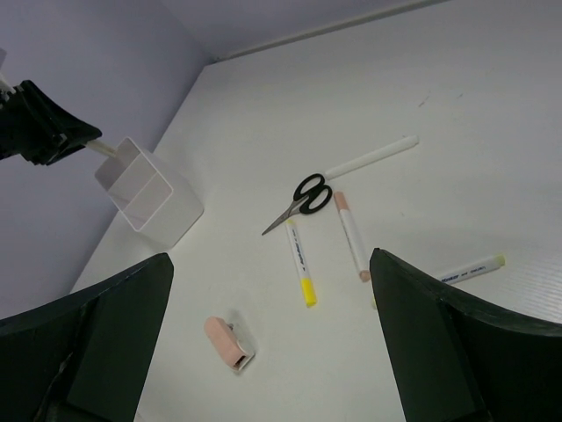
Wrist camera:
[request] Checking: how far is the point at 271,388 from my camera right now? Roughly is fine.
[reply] 37 centimetres
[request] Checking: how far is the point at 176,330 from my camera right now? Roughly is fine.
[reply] 50 centimetres
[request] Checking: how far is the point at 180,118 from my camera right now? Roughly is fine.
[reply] 85 centimetres
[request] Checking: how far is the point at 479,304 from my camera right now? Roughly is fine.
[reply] 9 centimetres
